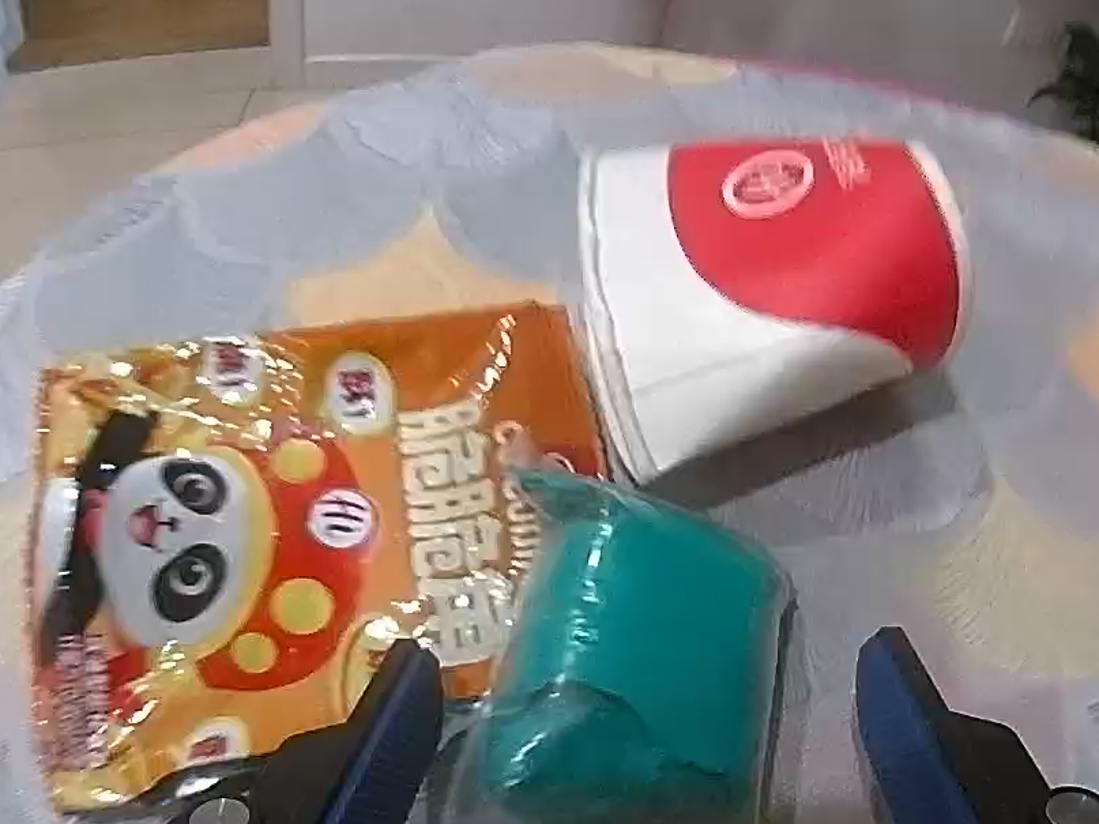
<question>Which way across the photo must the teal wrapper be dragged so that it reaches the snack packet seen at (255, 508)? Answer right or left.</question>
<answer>left</answer>
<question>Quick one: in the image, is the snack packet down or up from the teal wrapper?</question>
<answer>up</answer>
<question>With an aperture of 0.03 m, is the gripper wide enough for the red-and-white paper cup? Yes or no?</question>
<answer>no</answer>
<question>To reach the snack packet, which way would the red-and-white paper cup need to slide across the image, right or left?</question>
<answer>left</answer>
